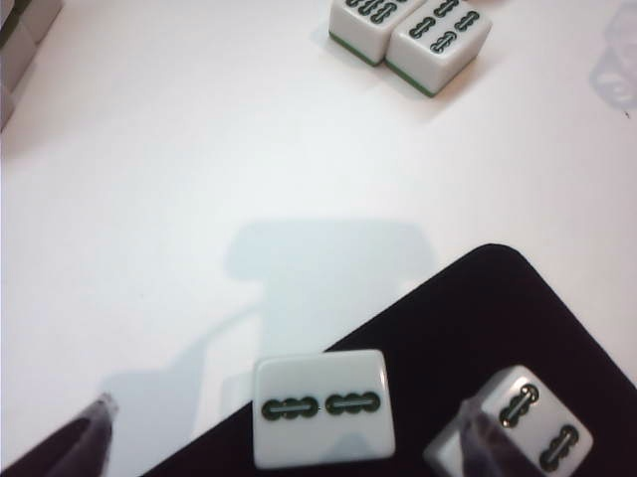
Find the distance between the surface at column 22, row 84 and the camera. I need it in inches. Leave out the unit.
8.4

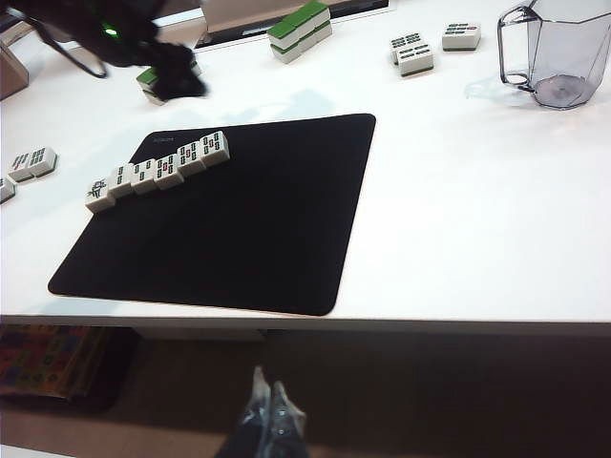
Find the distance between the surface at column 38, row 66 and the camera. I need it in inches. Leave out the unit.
40.9

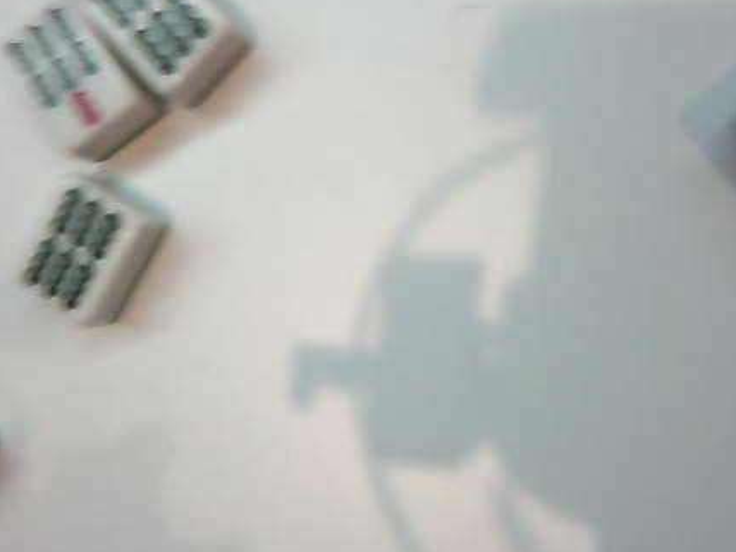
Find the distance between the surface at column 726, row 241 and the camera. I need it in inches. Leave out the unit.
9.3

